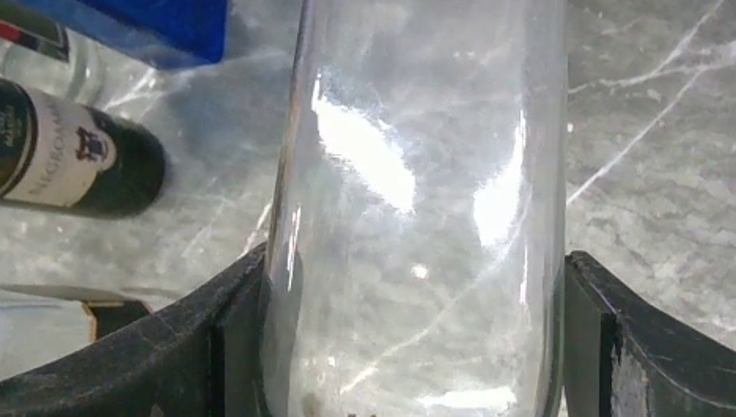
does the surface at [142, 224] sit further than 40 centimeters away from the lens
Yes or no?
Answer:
Yes
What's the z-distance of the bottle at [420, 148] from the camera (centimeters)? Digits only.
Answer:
12.4
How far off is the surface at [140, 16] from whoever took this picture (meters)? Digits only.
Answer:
0.439
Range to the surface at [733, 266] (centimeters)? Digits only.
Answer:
36.9
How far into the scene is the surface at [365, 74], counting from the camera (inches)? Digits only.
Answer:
5.0
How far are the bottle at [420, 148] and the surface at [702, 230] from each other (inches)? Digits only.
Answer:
12.4
